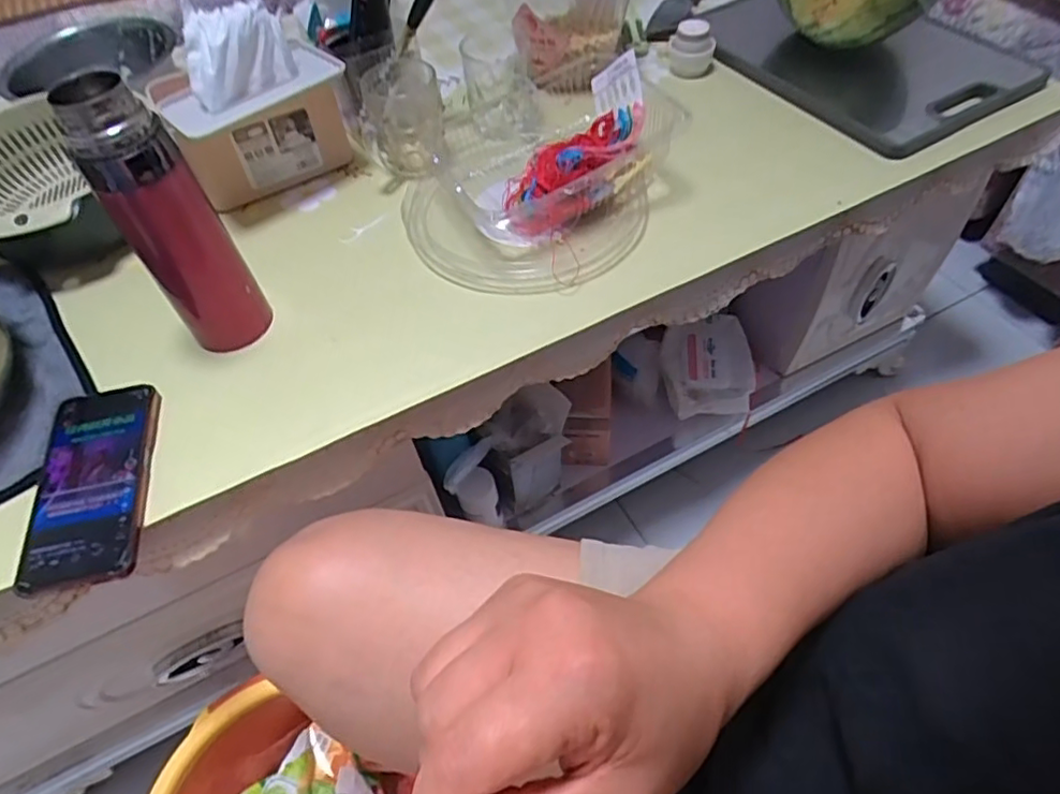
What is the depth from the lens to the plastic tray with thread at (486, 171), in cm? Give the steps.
Edges: (402, 224), (686, 115)
Real size parallel to the image plane ≈ 29.3 cm
Size in pixels = √((686 - 402)² + (224 - 115)²) = 304 px
Focal length ≈ 630 px
Depth = focal length × real size / size in pixels = 630 × 29.3 / 304 = 60.7 cm
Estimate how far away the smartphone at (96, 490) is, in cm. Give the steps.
Edges: (116, 390), (72, 584)
Real size parallel to the image plane ≈ 14.8 cm
Size in pixels = √((116 - 72)² + (584 - 390)²) = 199 px
Depth = focal length × real size / size in pixels = 630 × 14.8 / 199 = 46.9 cm
